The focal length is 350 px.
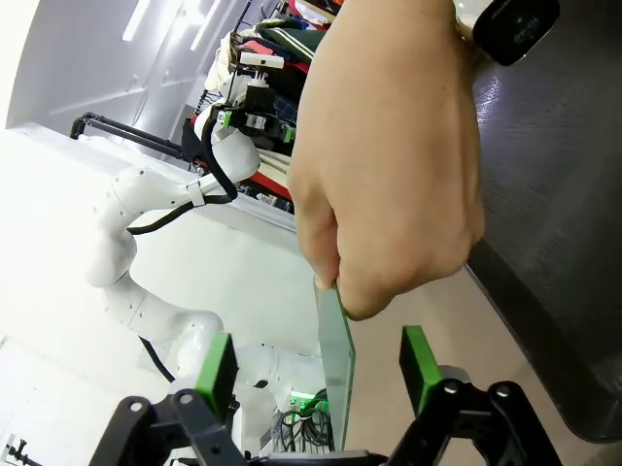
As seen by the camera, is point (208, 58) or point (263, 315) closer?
point (263, 315)

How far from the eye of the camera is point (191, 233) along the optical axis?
1.806m

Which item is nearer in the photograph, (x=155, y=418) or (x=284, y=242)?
(x=155, y=418)

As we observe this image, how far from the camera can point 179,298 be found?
1.933 metres

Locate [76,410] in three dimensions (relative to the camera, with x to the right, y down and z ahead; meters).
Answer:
(-2.086, 1.508, 2.344)

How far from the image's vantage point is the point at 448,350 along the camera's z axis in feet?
1.249

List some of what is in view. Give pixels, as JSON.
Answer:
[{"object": "board", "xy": [337, 350]}]

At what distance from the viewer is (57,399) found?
90.65 inches

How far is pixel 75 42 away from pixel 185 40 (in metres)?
2.535

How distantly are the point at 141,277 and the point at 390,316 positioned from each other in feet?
5.664

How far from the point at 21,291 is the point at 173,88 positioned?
12.088 ft

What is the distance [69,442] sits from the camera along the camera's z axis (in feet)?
6.835

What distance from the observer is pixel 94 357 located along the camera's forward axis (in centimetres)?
217.0

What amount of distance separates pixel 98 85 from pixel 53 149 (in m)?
1.265

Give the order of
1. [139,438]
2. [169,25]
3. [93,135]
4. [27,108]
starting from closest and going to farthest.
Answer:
[139,438], [27,108], [93,135], [169,25]

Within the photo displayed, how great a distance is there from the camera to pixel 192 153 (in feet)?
6.002

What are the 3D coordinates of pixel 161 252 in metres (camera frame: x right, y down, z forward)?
(-0.826, 0.070, 1.818)

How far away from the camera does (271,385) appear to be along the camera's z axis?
0.860 m
